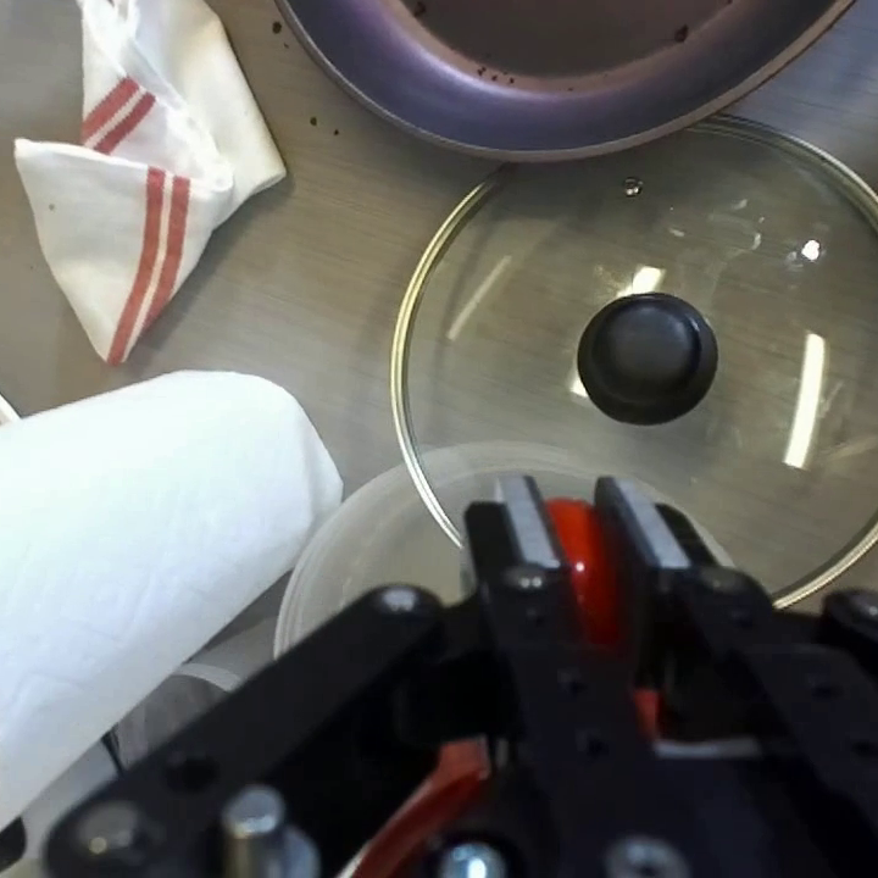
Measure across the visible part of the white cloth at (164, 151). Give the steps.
Actual span ≈ 14.3 cm
Endpoints: (33, 210), (257, 110)
Span in the image = √((257 - 33)² + (210 - 110)²) = 245 px
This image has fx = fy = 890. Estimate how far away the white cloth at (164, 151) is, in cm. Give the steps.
Depth = focal length · actual span / span in the image = 890 · 14.3 / 245 = 51.9 cm
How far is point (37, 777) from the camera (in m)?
0.341
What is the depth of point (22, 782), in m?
0.332
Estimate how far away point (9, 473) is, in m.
0.366
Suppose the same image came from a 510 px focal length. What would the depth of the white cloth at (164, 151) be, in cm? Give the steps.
Depth = focal length · actual span / span in the image = 510 · 14.3 / 245 = 29.8 cm
